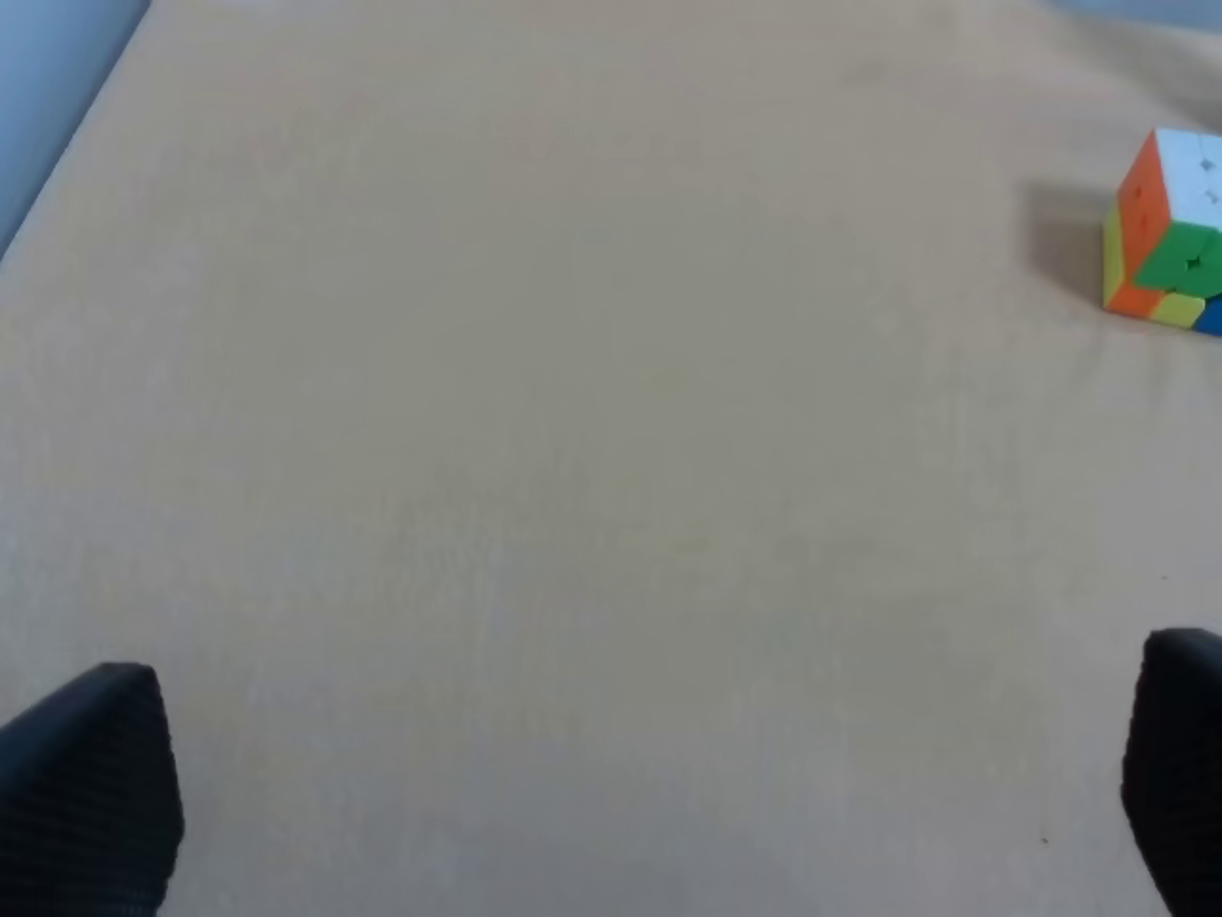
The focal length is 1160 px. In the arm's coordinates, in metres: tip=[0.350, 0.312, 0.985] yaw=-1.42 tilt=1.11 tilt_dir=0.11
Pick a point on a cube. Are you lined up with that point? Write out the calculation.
Cube: pixel (1169, 230)
Going straight down, the gripper lands: below the picture
Offset right in the picture ≈ 0.224 m
Offset up in the picture ≈ 0.292 m
Picture right, in the arm's axes = (cos(yaw), sin(yaw)) = (cos(-1.42), sin(-1.42)) = (0.150, -0.989)
Picture up, in the arm's axes = (-sin(yaw), cos(yaw)) = (0.989, 0.150)
Move = offset right × picture right + offset up × picture up = 0.224 × (0.150, -0.989) + 0.292 × (0.989, 0.150) = (0.322, -0.178) m
Target = tip + move = (0.350, 0.312) + (0.322, -0.178) = (0.672, 0.134) m
Length of the move = √(0.322² + (-0.178)²) = 0.368 m
Lined up (within 0.02 m)? 0.368 ≥ 0.02, so no
